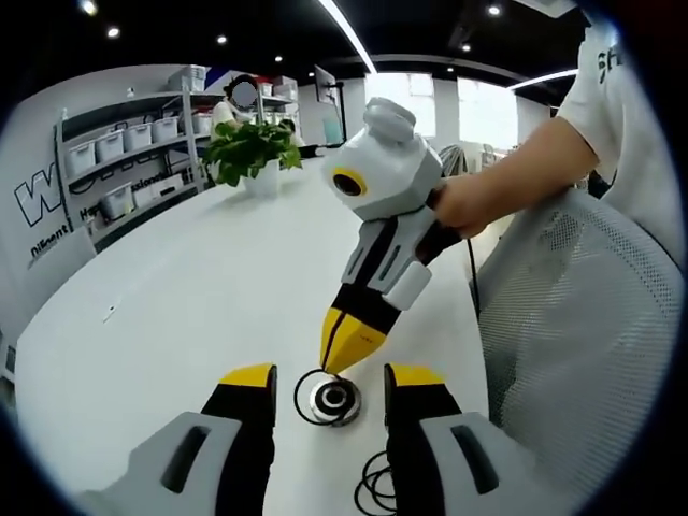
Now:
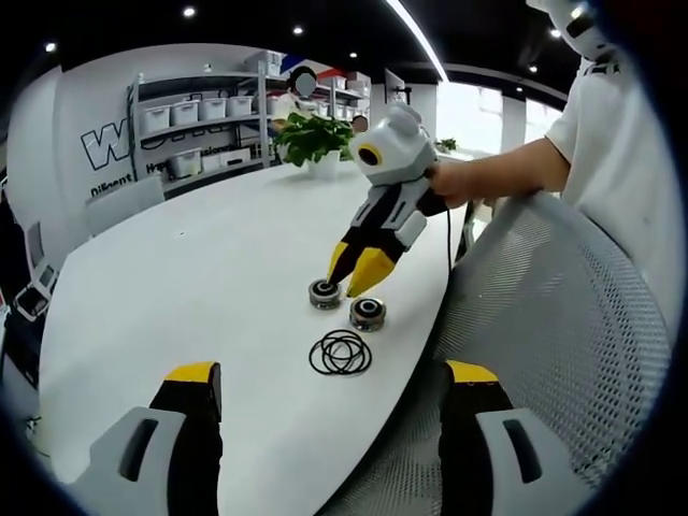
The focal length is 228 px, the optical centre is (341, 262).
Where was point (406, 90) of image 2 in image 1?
[338, 85]
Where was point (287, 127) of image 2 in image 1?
[215, 141]
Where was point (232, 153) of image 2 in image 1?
[164, 182]
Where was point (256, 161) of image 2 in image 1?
[189, 186]
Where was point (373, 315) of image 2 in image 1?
hidden
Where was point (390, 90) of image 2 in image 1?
[322, 87]
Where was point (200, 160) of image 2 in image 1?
[132, 196]
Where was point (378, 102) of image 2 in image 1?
[309, 103]
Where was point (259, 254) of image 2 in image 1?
[210, 333]
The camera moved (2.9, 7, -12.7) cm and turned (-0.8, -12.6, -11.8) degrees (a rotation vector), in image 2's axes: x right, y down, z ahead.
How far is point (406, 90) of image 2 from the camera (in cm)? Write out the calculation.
Same point in image 1: (338, 85)
Lens distortion: too large to triangulate
Depth ~ 171.1 cm
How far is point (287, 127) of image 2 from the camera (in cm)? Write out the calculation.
Same point in image 1: (215, 141)
Lens distortion: too large to triangulate
Depth ~ 84.0 cm
